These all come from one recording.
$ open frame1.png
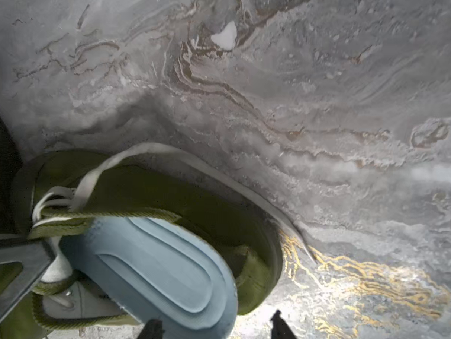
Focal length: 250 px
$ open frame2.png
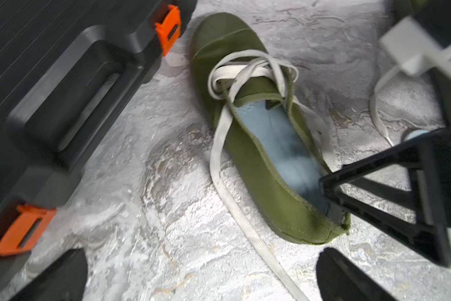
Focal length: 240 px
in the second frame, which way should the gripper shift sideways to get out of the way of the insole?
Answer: Left.
